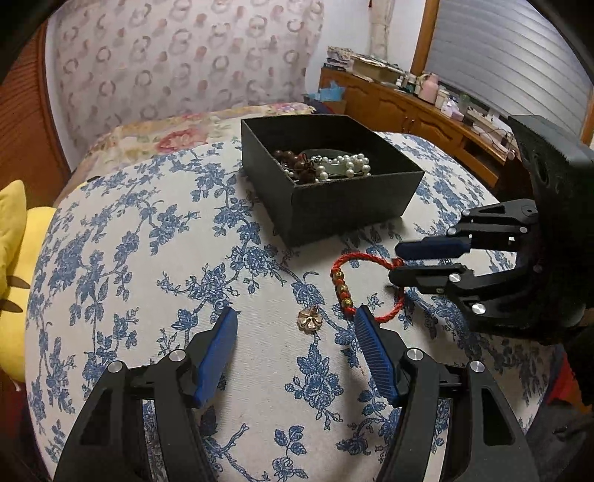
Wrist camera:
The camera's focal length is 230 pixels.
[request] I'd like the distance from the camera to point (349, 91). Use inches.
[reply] 60.7 in
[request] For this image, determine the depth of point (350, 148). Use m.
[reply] 0.249 m
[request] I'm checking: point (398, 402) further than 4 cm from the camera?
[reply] yes
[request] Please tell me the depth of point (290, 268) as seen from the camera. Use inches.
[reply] 6.4 in
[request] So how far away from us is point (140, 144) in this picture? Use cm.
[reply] 81.3 cm
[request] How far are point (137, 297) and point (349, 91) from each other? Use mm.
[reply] 2059 mm
